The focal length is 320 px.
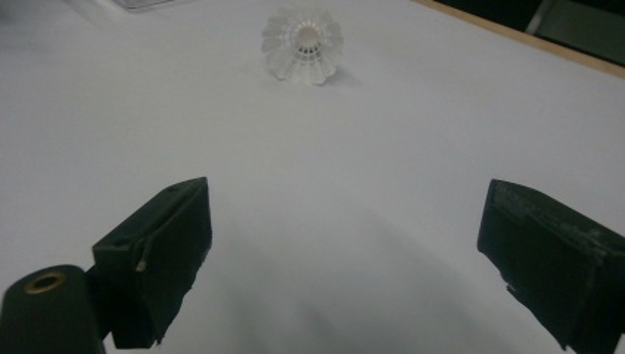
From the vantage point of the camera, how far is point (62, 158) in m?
0.192

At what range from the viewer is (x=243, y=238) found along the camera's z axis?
0.549 feet

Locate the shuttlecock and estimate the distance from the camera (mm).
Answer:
(301, 44), 259 mm

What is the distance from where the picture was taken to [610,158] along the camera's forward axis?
23.4cm

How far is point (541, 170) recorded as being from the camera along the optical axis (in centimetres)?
22.0

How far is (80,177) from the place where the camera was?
18.3 cm

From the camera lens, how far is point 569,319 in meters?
0.067

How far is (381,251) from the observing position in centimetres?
16.9

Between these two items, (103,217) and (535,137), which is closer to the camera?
(103,217)

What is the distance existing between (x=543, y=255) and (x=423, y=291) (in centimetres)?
9.1

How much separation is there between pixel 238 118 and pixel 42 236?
13.0 centimetres

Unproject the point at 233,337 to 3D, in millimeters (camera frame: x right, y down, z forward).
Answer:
(-33, 68, 135)

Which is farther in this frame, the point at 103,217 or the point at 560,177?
the point at 560,177

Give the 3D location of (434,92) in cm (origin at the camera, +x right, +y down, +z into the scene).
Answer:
(10.5, -7.3, 27.6)

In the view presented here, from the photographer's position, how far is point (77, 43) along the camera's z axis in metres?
0.281

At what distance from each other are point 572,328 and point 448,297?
0.093m

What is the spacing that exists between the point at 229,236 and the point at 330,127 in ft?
0.359

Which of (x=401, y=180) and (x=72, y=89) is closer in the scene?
(x=401, y=180)
